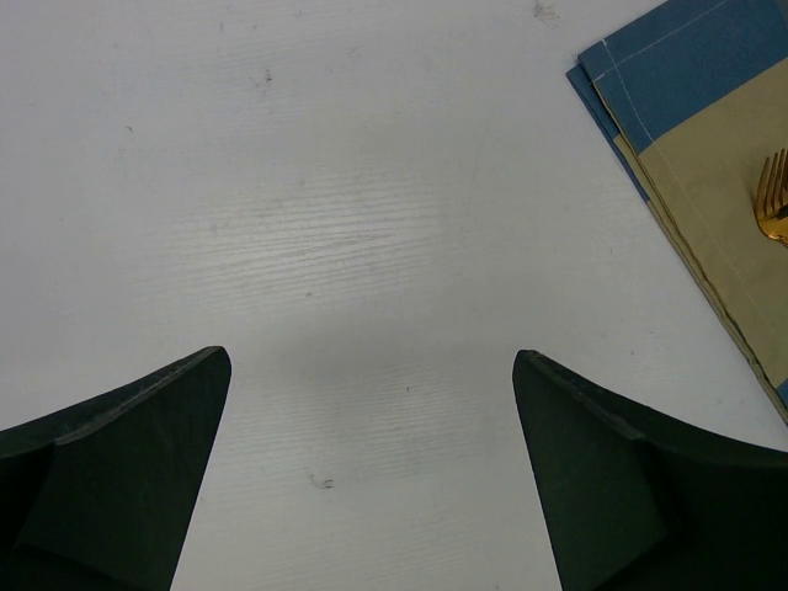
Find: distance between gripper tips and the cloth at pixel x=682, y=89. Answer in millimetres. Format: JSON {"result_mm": 324}
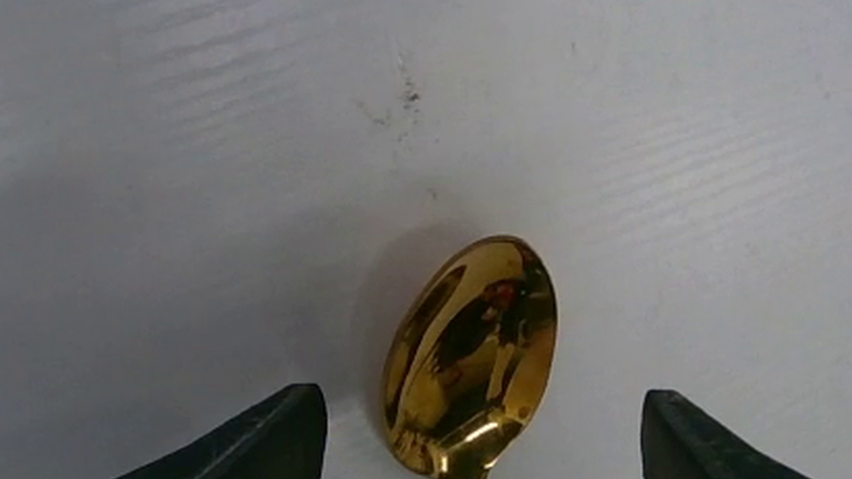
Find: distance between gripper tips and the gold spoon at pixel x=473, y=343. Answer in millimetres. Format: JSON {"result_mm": 15}
